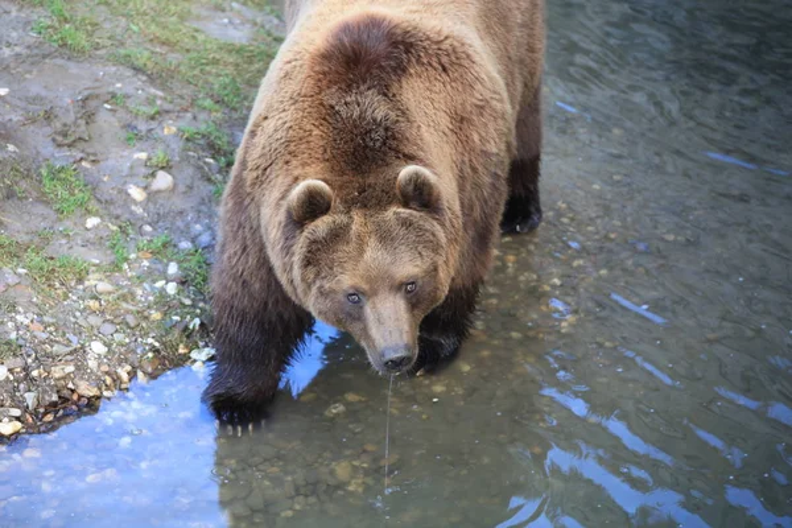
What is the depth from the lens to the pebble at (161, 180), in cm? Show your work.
Edges: (150, 183), (174, 182)
True size parallel to the image plane ≈ 17.8 cm
Apparent size = √((174 − 150)² + (183 − 182)²) = 24 px
Focal length ≈ 980 px
Distance = focal length × true size ÷ apparent size = 980 × 17.8 ÷ 24 = 726.8 cm
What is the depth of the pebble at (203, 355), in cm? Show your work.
Edges: (190, 356), (215, 351)
True size parallel to the image plane ≈ 16.7 cm
Apparent size = √((215 − 190)² + (356 − 351)²) = 25 px
Distance = focal length × true size ÷ apparent size = 980 × 16.7 ÷ 25 = 654.6 cm
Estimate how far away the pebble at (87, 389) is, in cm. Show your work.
Edges: (74, 386), (100, 392)
True size parallel to the image plane ≈ 16.1 cm
Apparent size = √((100 − 74)² + (392 − 386)²) = 27 px
Distance = focal length × true size ÷ apparent size = 980 × 16.1 ÷ 27 = 584.4 cm
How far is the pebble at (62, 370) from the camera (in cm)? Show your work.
Edges: (50, 374), (74, 367)
True size parallel to the image plane ≈ 15.4 cm
Apparent size = √((74 − 50)² + (374 − 367)²) = 25 px
Distance = focal length × true size ÷ apparent size = 980 × 15.4 ÷ 25 = 603.7 cm
